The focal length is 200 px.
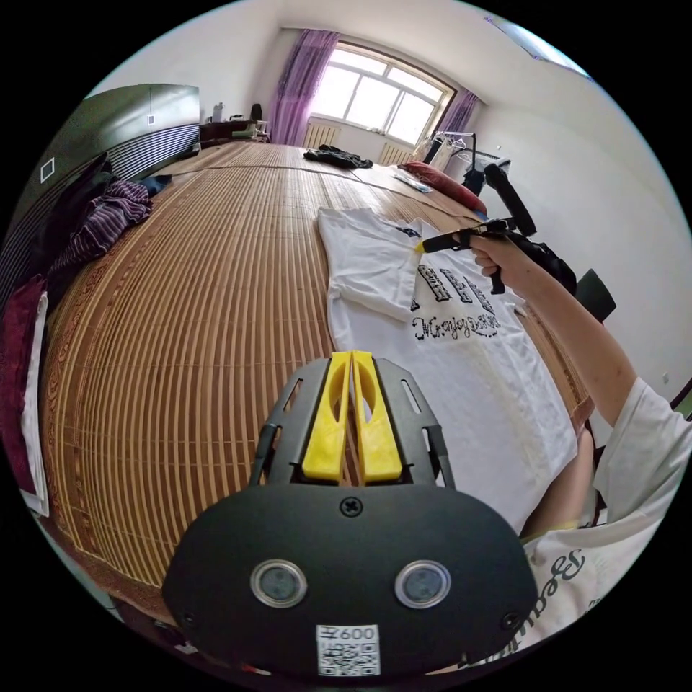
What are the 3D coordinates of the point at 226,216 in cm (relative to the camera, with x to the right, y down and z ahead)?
(-41.4, -45.7, 52.1)

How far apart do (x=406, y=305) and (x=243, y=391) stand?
41.9 cm

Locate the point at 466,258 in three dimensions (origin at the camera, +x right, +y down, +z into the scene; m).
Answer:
(0.598, -0.488, 0.890)

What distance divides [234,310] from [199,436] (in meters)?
0.248

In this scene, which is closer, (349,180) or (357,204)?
(357,204)

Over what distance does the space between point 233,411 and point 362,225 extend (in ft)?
2.449

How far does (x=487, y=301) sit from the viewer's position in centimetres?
74.3

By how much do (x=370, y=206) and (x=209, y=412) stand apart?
105.5 cm

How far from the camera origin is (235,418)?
0.909 ft

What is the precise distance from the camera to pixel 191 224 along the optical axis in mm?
459

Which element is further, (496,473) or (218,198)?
(218,198)

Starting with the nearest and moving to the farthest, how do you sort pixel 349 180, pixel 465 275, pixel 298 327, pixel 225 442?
1. pixel 225 442
2. pixel 298 327
3. pixel 465 275
4. pixel 349 180

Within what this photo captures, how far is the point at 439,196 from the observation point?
5.238 feet

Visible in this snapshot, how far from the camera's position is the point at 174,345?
11.37 inches

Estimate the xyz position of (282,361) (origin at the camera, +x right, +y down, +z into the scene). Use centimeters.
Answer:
(-12.0, 1.5, 35.5)

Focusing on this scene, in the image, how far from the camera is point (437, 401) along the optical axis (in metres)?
0.404

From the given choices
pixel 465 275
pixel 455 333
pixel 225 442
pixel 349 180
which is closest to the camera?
pixel 225 442

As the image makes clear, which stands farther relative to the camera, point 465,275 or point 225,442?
point 465,275

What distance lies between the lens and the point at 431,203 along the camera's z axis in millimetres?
1313

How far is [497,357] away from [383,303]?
1.374ft

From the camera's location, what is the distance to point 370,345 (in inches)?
16.86

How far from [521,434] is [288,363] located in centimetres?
63.5

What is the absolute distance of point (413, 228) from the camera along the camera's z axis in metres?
0.817
